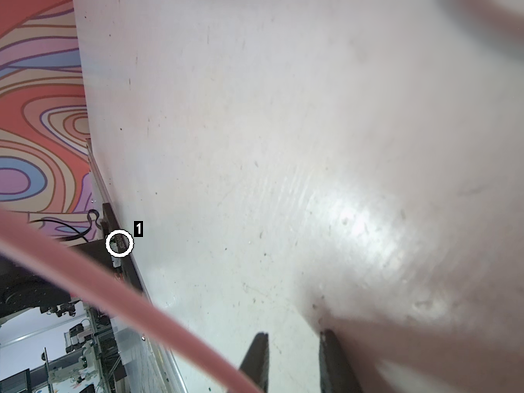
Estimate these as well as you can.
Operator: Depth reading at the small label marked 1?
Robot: 0.402 meters.
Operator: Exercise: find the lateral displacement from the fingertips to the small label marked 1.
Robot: 0.265 meters left.
